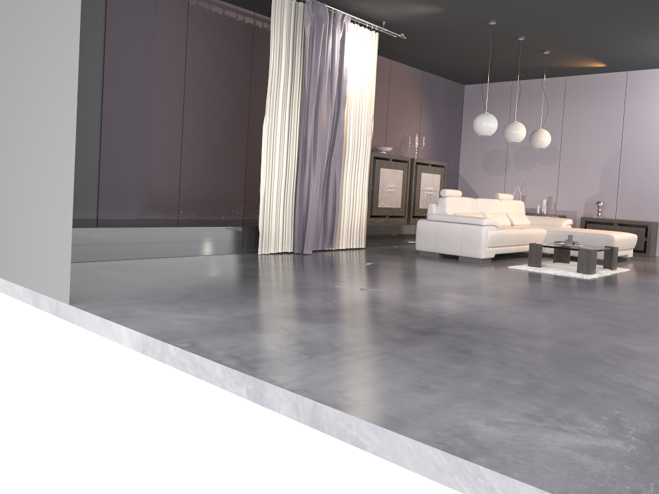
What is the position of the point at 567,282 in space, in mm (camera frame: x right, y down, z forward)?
(2284, 341, 5656)

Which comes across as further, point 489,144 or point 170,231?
point 489,144

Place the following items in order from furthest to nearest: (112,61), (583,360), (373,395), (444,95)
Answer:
(444,95) → (112,61) → (583,360) → (373,395)

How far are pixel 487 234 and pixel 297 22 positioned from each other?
3.28 meters

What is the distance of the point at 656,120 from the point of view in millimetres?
9289

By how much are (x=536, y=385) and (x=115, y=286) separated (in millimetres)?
2878

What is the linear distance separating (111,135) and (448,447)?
5.49 metres

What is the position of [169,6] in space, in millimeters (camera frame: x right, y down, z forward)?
(-1830, -2736, 6547)

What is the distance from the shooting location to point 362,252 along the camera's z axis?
7.29 meters

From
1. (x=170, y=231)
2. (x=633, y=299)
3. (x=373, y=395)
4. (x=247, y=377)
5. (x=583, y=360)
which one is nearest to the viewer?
(x=373, y=395)

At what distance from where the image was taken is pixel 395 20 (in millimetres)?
7444

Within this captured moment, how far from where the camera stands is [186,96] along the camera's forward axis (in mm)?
6852

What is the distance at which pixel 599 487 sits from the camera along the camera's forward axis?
160 cm

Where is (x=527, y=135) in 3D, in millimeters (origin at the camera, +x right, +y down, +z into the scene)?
(3651, -2060, 10709)

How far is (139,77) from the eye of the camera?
639cm

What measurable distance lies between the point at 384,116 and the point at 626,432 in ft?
26.9

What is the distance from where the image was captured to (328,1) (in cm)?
686

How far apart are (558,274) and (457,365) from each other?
402cm

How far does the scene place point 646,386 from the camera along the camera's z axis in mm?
2519

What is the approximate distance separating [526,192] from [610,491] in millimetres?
9775

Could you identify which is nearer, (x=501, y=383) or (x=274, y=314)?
(x=501, y=383)

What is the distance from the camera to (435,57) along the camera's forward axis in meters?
9.38
